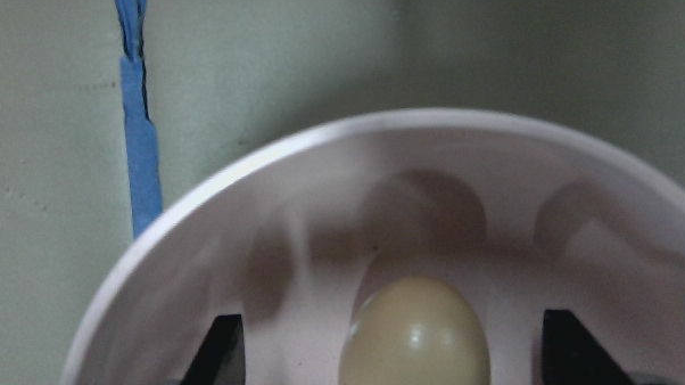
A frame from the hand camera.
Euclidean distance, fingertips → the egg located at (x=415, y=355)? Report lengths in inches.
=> 0.8 inches
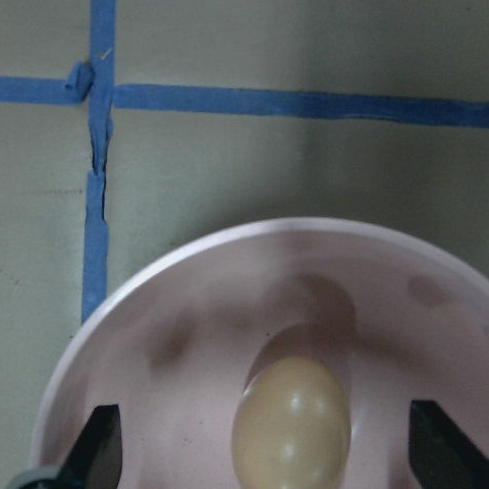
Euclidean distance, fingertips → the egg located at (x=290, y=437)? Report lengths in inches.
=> 0.5 inches
